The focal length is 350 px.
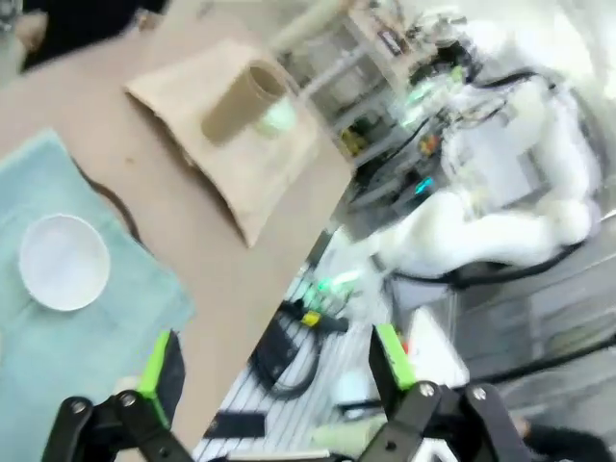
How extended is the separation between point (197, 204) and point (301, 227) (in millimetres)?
255

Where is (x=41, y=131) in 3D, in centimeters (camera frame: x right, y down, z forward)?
(-38.3, -15.8, 39.9)

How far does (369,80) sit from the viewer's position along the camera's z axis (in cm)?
356.1

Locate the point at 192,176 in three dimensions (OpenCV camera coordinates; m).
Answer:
(-0.189, -0.108, 0.587)

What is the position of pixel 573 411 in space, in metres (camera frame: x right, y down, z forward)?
(2.199, 1.398, 1.941)

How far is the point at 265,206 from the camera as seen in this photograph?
2.278 feet

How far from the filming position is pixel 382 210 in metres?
3.093

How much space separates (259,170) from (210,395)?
17.57 inches

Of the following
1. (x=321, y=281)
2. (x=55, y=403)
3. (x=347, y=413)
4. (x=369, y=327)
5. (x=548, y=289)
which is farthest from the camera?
(x=548, y=289)

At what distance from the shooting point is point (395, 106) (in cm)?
226.3

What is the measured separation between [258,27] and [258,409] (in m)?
3.087

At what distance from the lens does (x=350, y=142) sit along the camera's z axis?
2.524 meters

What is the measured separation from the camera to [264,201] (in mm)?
700

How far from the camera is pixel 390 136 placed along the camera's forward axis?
225.3 centimetres

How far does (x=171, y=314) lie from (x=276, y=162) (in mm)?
425

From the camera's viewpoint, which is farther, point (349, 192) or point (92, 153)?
point (349, 192)

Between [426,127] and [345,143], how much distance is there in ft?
1.999

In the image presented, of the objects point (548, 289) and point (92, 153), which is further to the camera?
point (548, 289)

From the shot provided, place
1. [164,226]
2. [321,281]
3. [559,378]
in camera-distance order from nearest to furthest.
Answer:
1. [164,226]
2. [321,281]
3. [559,378]

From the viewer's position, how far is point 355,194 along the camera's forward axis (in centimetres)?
254.9

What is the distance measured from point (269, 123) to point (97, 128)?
35.5cm

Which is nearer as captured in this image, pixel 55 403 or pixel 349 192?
pixel 55 403

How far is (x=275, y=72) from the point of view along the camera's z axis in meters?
0.578
